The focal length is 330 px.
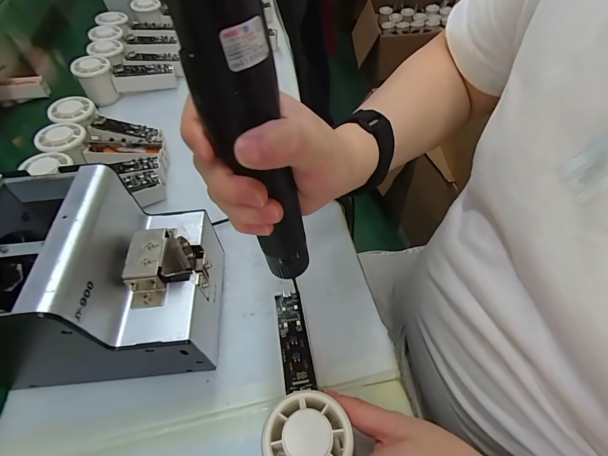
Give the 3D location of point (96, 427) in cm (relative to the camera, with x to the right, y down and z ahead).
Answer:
(-17.0, 16.3, 27.3)

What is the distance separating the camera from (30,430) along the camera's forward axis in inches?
10.70

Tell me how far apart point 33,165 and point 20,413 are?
0.265m

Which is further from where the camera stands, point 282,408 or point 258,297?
point 258,297

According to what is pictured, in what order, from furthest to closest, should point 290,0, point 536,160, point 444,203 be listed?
point 290,0 > point 444,203 > point 536,160

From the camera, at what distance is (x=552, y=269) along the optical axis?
0.201m

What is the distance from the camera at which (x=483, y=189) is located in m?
0.255

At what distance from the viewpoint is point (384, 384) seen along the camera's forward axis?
0.283 metres

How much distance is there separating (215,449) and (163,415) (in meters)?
0.052

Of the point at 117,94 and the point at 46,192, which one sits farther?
the point at 117,94

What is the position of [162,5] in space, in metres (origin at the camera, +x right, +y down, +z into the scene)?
(-0.287, -0.451, 0.675)

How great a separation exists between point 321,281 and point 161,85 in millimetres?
461

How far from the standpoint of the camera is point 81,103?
1.507ft

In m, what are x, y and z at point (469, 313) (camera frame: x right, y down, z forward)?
(0.128, 0.066, 0.257)

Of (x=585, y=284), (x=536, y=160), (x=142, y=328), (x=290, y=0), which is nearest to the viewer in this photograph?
(x=585, y=284)

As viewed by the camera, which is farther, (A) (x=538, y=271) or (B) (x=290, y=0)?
(B) (x=290, y=0)

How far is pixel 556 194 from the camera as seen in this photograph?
197mm

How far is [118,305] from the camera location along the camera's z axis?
9.92 inches

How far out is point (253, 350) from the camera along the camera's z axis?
30.2cm

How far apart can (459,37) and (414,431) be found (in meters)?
0.324

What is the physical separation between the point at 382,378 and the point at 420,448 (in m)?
0.081

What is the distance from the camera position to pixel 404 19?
1.487 meters

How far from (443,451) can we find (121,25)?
2.631 feet
